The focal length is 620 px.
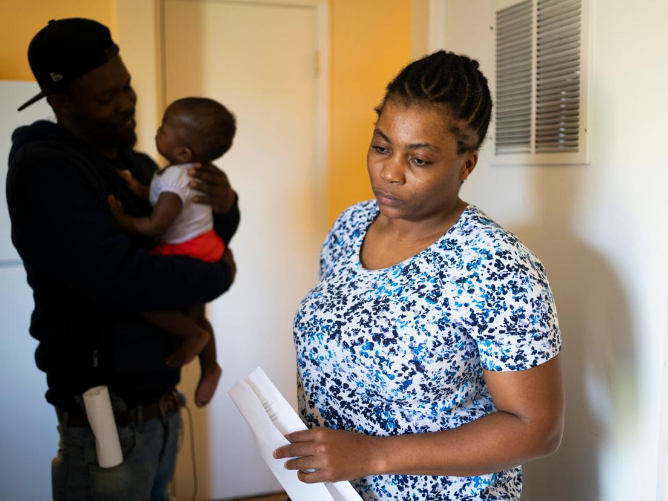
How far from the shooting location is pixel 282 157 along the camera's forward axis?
3053 mm

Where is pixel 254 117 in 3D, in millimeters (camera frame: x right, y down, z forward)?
(-385, -642, 2988)

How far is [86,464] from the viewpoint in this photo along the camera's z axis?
1499mm

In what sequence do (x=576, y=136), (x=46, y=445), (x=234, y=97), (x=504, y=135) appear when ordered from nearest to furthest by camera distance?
1. (x=576, y=136)
2. (x=504, y=135)
3. (x=46, y=445)
4. (x=234, y=97)

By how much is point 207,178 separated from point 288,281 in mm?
1439

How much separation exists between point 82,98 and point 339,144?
1745mm

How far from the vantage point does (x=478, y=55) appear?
69.3 inches

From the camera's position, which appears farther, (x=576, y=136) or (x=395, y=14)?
(x=395, y=14)

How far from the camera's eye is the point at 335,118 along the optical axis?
304cm

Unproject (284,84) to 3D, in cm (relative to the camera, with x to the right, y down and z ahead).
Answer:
(-24, -81, 300)

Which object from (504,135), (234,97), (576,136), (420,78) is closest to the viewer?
(420,78)

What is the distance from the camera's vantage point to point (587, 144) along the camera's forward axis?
1354mm

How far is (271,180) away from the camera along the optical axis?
3050 mm

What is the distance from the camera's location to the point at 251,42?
9.63 feet

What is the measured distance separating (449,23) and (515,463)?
4.54 ft

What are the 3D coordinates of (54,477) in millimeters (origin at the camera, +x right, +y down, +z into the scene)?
(-687, 558, 1521)

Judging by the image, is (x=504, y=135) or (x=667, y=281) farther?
(x=504, y=135)

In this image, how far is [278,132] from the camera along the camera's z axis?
3.03m

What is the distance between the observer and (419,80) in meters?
1.09

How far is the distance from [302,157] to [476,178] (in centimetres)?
142

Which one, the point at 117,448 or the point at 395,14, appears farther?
the point at 395,14

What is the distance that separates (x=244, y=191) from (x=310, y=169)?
1.13 ft

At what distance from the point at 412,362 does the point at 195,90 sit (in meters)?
2.23
